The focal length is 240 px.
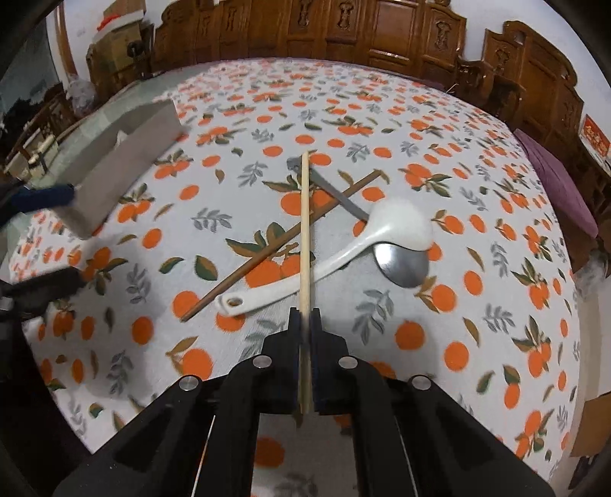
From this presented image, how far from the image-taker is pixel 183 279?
154mm

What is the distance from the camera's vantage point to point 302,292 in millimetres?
138

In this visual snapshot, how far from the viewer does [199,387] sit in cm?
6.4

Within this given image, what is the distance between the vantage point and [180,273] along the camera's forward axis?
15.6 centimetres

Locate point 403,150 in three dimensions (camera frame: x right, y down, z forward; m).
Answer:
(0.115, -0.124, 0.234)

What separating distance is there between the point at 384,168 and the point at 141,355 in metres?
0.26

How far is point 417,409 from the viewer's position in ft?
0.18

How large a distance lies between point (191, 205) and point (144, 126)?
136mm

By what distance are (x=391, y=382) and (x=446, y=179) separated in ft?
0.74

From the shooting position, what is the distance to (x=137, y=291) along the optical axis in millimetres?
148

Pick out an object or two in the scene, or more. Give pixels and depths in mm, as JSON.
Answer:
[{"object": "light wooden chopstick", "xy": [304, 229], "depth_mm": 160}, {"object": "metal spoon", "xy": [400, 264], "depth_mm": 152}, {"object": "dark brown chopstick", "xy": [282, 241], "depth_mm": 168}, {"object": "white ladle", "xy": [397, 229], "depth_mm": 152}]

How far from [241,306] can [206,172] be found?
154 mm

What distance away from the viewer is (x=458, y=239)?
6.73 inches

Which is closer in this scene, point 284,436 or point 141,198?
point 284,436

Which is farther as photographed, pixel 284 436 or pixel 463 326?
pixel 463 326

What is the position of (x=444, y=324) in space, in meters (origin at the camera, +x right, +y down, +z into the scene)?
(0.096, 0.045, 0.135)

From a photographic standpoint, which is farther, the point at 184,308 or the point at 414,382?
the point at 184,308

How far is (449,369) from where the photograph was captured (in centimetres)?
11.9
